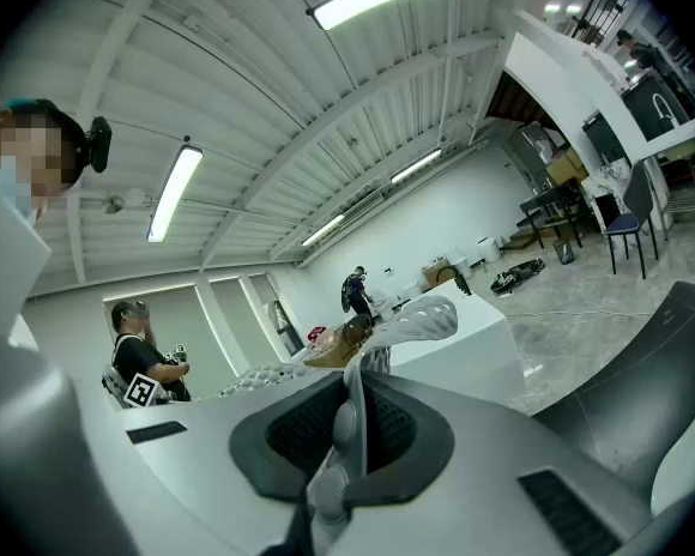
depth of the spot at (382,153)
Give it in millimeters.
2919
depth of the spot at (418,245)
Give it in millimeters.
4465
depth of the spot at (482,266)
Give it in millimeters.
3745
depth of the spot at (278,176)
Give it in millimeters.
1945
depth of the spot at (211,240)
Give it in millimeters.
2429
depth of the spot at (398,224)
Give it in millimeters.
4601
